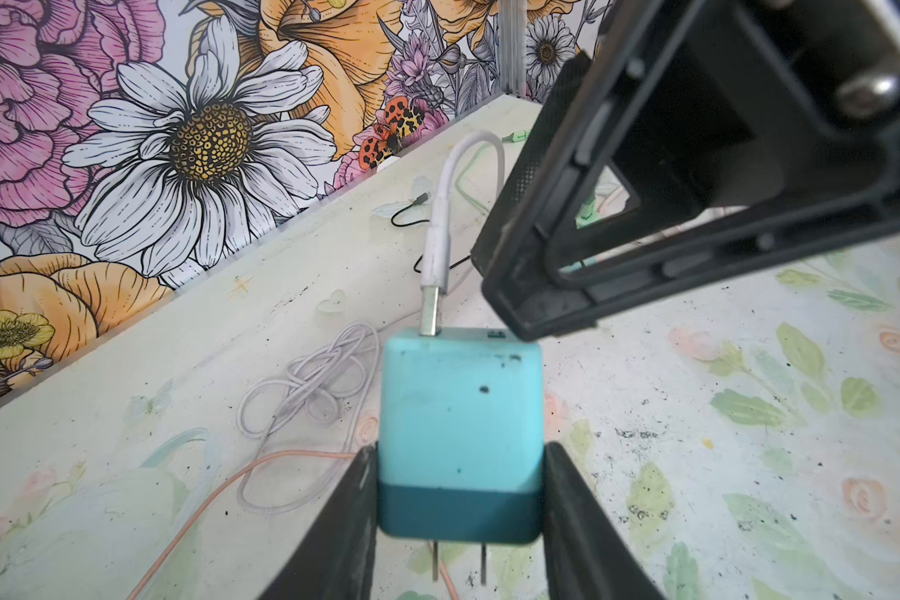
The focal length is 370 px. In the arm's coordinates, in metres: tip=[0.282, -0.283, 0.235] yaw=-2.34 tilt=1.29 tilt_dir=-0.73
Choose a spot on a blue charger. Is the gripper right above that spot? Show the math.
Blue charger: at (460, 397)
Where the gripper would land: (457, 472)
Error right in the image ≈ 0.003 m
Error up in the image ≈ 0.008 m
Image right, in the arm's axes = (cos(yaw), sin(yaw)) = (cos(-2.34), sin(-2.34)) = (-0.696, -0.718)
Image up, in the arm's axes = (-sin(yaw), cos(yaw)) = (0.718, -0.696)
Move = error right × image right + error up × image up = 0.003 × (-0.696, -0.718) + 0.008 × (0.718, -0.696) = (0.004, -0.008) m
New position = tip + move = (0.282, -0.283) + (0.004, -0.008) = (0.286, -0.291) m
Length of the move = √(0.004² + (-0.008)²) = 0.009 m
Lined up (within 0.02 m)? 0.009 < 0.02, so yes
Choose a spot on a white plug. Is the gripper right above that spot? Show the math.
White plug: at (437, 248)
Where the gripper would land: (457, 472)
Error right in the image ≈ -0.001 m
Error up in the image ≈ 0.045 m
Image right, in the arm's axes = (cos(yaw), sin(yaw)) = (cos(-2.34), sin(-2.34)) = (-0.696, -0.718)
Image up, in the arm's axes = (-sin(yaw), cos(yaw)) = (0.718, -0.696)
Move = error right × image right + error up × image up = -0.001 × (-0.696, -0.718) + 0.045 × (0.718, -0.696) = (0.033, -0.031) m
New position = tip + move = (0.282, -0.283) + (0.033, -0.031) = (0.315, -0.314) m
Length of the move = √(0.033² + (-0.031)²) = 0.045 m
Lined up (within 0.02 m)? 0.045 ≥ 0.02, so no
